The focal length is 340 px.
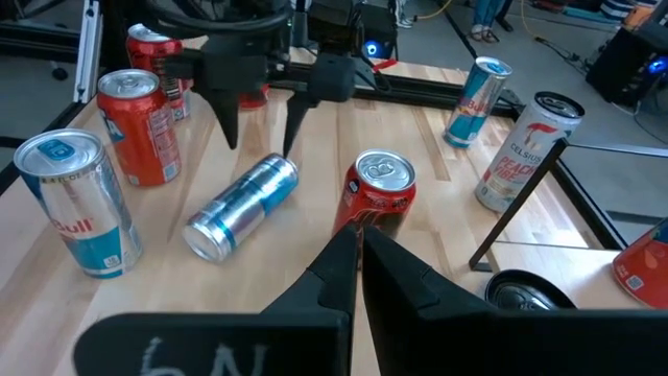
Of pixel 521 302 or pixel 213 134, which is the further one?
pixel 213 134

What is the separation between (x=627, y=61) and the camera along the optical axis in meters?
2.60

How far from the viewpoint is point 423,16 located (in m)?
3.62

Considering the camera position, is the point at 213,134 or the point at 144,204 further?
the point at 213,134

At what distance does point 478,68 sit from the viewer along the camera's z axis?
0.48 metres

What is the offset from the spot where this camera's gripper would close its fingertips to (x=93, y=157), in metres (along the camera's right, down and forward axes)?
(-0.187, -0.040, 0.139)

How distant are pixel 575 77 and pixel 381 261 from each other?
12.325 feet

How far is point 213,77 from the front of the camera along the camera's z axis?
28.3 centimetres

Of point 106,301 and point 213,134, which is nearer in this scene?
point 106,301

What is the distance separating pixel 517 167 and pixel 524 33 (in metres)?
4.14

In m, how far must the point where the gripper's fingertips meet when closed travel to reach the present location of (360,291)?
0.24

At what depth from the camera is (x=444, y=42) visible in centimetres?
320.3

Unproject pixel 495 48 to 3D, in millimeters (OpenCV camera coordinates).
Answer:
(1551, -1324, 3230)

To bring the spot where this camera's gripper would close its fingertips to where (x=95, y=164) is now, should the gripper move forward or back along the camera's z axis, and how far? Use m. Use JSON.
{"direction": "forward", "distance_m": 0.139}

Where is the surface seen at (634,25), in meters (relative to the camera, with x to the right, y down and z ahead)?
(2.410, -1.292, 2.700)

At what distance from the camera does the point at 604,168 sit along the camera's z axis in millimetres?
2041

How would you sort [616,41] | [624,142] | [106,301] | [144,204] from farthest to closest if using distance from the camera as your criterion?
1. [616,41]
2. [624,142]
3. [144,204]
4. [106,301]

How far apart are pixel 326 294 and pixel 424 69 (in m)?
0.76

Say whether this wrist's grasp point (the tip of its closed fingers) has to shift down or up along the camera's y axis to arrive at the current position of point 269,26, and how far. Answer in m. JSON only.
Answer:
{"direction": "up", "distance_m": 0.148}

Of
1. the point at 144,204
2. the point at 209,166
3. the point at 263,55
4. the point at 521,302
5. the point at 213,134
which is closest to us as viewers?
the point at 521,302

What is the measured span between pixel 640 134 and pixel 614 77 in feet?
1.96

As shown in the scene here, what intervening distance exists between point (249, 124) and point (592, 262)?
0.47 meters

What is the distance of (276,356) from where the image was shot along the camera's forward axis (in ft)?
0.12

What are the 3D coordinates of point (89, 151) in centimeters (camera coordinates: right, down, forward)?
(-18.1, -2.6, 25.1)

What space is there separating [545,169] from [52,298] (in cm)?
43.9

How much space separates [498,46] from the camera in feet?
10.81

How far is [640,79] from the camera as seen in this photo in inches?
100.78
